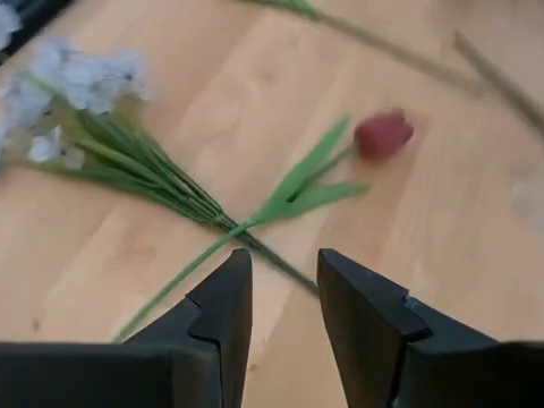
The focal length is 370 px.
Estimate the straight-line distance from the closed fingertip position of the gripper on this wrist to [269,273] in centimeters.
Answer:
14.9

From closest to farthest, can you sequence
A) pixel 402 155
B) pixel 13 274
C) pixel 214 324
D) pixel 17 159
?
pixel 214 324 < pixel 13 274 < pixel 17 159 < pixel 402 155

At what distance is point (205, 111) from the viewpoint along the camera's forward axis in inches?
12.03

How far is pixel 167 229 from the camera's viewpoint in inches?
10.18

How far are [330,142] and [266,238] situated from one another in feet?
0.31

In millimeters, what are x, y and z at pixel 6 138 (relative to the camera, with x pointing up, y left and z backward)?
(48, 196, -258)

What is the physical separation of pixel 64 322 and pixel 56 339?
1.1 cm

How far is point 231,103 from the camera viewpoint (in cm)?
31.3

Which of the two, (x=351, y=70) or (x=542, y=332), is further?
(x=351, y=70)

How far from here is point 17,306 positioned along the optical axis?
22.3cm

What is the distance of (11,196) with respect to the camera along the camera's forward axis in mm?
251

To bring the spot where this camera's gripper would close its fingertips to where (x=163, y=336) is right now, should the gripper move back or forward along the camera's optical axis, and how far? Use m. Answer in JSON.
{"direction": "back", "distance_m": 0.051}

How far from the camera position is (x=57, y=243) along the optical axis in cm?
24.3

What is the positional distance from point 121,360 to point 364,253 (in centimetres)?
25.3

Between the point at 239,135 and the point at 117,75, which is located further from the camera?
the point at 239,135

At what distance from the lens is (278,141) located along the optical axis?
0.30 metres

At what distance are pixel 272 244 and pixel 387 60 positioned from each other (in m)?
0.22

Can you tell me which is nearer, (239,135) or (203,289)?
(203,289)

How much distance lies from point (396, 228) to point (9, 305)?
27.3cm

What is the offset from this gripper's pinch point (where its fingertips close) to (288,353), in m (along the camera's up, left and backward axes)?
(-0.076, -0.007, -0.127)

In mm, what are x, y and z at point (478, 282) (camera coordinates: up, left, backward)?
(-58, -151, -276)

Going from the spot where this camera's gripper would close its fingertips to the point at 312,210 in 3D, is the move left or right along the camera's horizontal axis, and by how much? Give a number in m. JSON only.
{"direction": "right", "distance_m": 0.027}

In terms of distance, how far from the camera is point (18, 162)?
10.30 inches

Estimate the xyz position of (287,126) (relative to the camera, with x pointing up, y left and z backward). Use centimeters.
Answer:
(6.5, -1.2, -31.0)

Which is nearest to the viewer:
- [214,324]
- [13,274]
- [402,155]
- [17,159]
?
[214,324]

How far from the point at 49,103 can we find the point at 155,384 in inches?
10.95

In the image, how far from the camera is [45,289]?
23.0 cm
